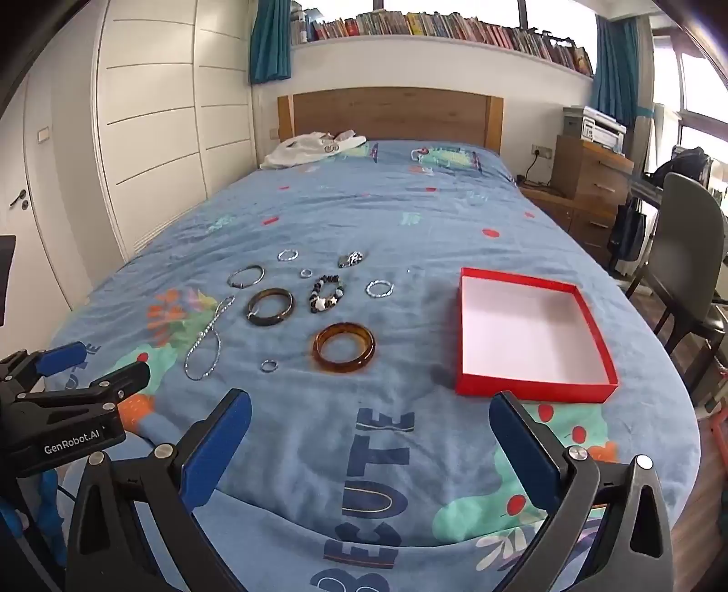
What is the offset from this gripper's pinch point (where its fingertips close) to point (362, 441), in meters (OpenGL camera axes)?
(-0.009, -0.089, -0.119)

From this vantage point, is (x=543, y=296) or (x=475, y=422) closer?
(x=475, y=422)

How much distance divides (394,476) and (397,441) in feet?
0.12

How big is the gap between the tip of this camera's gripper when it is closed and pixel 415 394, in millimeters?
171

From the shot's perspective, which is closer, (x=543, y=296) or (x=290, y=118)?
(x=543, y=296)

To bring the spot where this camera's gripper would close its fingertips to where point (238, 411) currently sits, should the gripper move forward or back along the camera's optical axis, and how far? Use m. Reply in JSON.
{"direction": "back", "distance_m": 0.034}

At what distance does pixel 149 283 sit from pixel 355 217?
52.4 centimetres

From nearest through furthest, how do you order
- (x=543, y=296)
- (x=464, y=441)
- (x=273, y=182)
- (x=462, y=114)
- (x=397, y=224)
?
(x=464, y=441) → (x=543, y=296) → (x=397, y=224) → (x=273, y=182) → (x=462, y=114)

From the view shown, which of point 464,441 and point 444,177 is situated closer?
point 464,441

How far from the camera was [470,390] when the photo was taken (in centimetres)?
27.1

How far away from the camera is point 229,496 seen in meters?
0.20

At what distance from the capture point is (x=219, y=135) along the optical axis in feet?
4.50

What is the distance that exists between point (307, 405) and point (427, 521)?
0.17 metres

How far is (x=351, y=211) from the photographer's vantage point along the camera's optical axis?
2.290ft

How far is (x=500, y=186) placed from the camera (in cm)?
108.2

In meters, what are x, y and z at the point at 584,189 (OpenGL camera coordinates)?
(1.348, 0.765, -1.263)

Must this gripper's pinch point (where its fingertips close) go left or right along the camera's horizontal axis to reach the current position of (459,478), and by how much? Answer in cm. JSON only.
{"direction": "right", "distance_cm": 7.9}

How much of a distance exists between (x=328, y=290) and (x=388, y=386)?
0.20 m

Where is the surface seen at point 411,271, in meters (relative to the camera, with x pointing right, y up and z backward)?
(0.068, 0.065, -0.462)

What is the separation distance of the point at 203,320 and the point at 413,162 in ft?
4.26

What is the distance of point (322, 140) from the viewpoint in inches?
54.68

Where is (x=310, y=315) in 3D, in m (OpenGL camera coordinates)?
(-0.086, -0.008, -0.388)

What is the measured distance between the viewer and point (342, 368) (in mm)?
312

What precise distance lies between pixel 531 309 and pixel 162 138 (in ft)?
5.41

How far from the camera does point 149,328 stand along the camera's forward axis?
0.37 meters

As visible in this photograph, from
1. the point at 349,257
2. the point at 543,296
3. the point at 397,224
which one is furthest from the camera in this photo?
the point at 397,224

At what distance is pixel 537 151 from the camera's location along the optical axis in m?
1.51
